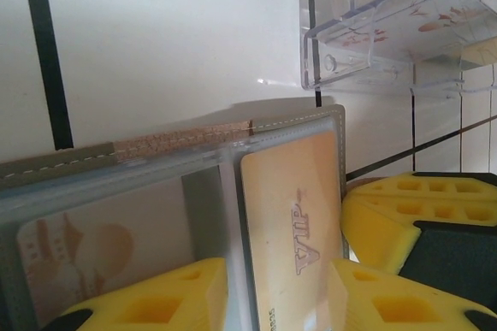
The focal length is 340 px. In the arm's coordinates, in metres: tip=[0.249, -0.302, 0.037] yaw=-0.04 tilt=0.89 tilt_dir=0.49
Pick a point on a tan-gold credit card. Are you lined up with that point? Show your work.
Tan-gold credit card: at (292, 189)
Spot straight below the gripper: (231, 256)
Gap right in the image ≈ 0.029 m
Gap up in the image ≈ 0.018 m
Image right, in the arm's axes = (cos(yaw), sin(yaw)) = (cos(-0.04), sin(-0.04)) = (0.999, -0.040)
Image up, in the arm's axes = (-sin(yaw), cos(yaw)) = (0.040, 0.999)
Move = gap right × image right + gap up × image up = 0.029 × (0.999, -0.040) + 0.018 × (0.040, 0.999) = (0.030, 0.017) m
Target = tip + move = (0.249, -0.302) + (0.030, 0.017) = (0.279, -0.285) m
Distance to move = √(0.030² + 0.017²) = 0.034 m
Lined up (within 0.02 m)? 0.034 ≥ 0.02, so no
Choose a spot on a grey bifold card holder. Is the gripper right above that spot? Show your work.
Grey bifold card holder: at (248, 193)
Spot straight below the gripper: (231, 256)
Gap right in the image ≈ 0.007 m
Gap up in the image ≈ 0.019 m
Image right, in the arm's axes = (cos(yaw), sin(yaw)) = (cos(-0.04), sin(-0.04)) = (0.999, -0.040)
Image up, in the arm's axes = (-sin(yaw), cos(yaw)) = (0.040, 0.999)
Move = gap right × image right + gap up × image up = 0.007 × (0.999, -0.040) + 0.019 × (0.040, 0.999) = (0.008, 0.019) m
Target = tip + move = (0.249, -0.302) + (0.008, 0.019) = (0.257, -0.283) m
Distance to move = √(0.008² + 0.019²) = 0.021 m
Lined up (within 0.02 m)? 0.021 ≥ 0.02, so no
